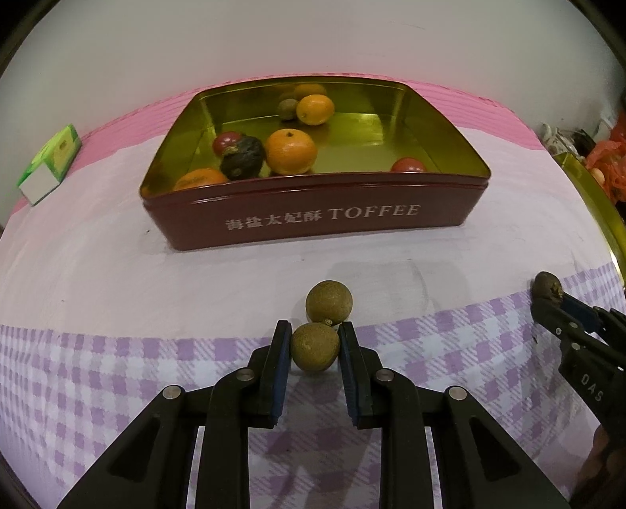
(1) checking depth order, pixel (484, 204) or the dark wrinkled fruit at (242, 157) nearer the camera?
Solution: dark wrinkled fruit at (242, 157)
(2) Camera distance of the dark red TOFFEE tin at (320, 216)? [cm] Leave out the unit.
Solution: 14.3
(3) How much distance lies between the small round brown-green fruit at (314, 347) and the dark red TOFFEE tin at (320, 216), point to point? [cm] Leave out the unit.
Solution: 7.6
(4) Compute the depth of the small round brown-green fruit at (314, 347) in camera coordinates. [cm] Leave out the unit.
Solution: 10.0
